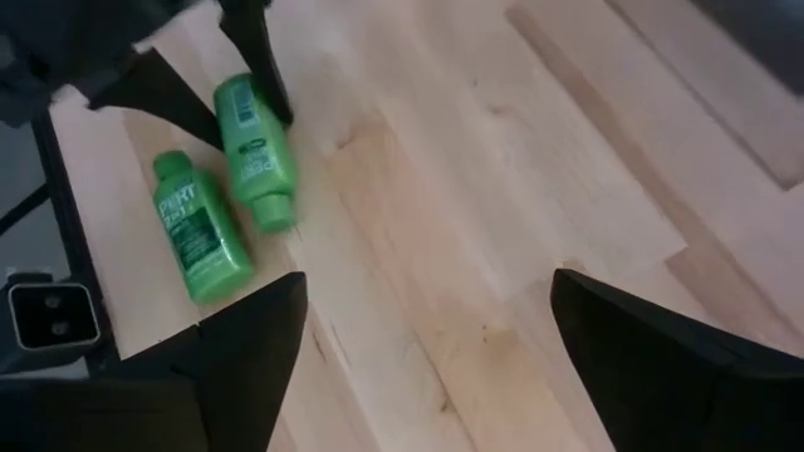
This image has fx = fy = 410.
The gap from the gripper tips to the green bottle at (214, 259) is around 6 inches.
